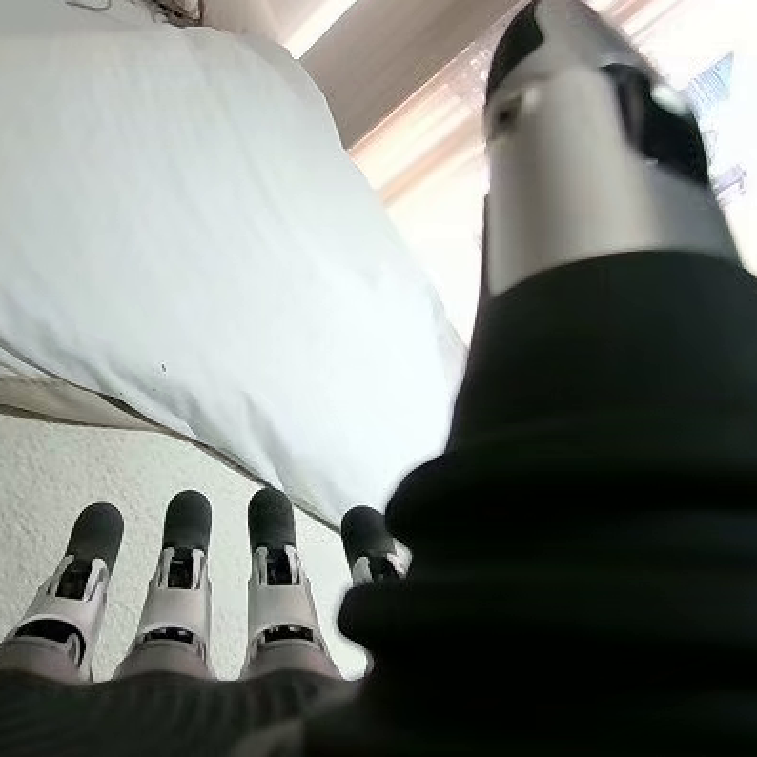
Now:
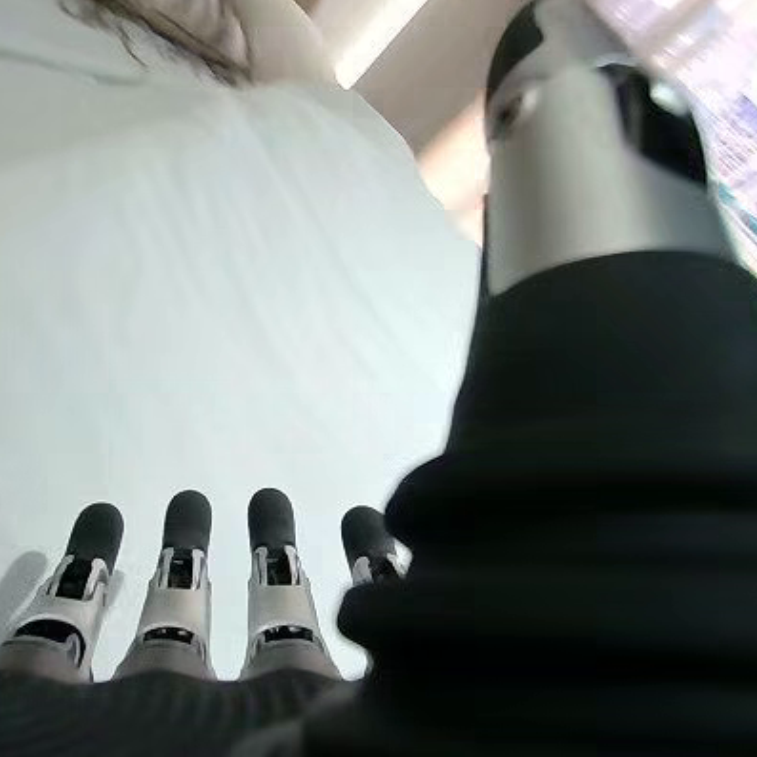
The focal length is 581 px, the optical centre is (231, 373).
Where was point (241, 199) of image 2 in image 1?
[180, 100]
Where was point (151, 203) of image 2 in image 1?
[111, 83]
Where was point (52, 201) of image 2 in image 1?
[40, 63]
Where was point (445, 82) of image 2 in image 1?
[380, 67]
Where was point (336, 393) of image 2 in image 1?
[238, 239]
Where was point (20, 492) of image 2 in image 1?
[20, 223]
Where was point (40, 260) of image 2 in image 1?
[32, 98]
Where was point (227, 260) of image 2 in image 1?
[166, 136]
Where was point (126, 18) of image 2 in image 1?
out of view
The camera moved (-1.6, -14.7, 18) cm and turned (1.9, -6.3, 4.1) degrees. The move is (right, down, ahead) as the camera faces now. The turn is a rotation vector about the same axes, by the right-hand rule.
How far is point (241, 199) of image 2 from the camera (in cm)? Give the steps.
In image 1: (180, 100)
Lens distortion: small
Without the rotation = (180, 100) rotated by (-1.9, 6.3, -4.1) degrees = (226, 127)
Shift in y = 127 - 199 = -72 px
Pixels from centre = 127 - 373 = -246 px
Depth = (focal length × move down - pixels from centre × move ahead) / shift = (581 × (-14.7) - (-246) × 18) / (-72) = (-8540.7 - (-4428)) / (-72) = -4112.7 / (-72) = 57.1 cm
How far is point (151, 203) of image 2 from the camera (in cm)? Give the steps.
In image 1: (111, 83)
Lens distortion: small
Without the rotation = (111, 83) rotated by (-1.9, 6.3, -4.1) degrees = (159, 118)
Shift in y = 118 - 203 = -85 px
Pixels from centre = 118 - 373 = -255 px
Depth = (focal length × move down - pixels from centre × move ahead) / shift = (581 × (-14.7) - (-255) × 18) / (-85) = (-8540.7 - (-4590)) / (-85) = -3950.7 / (-85) = 46.5 cm
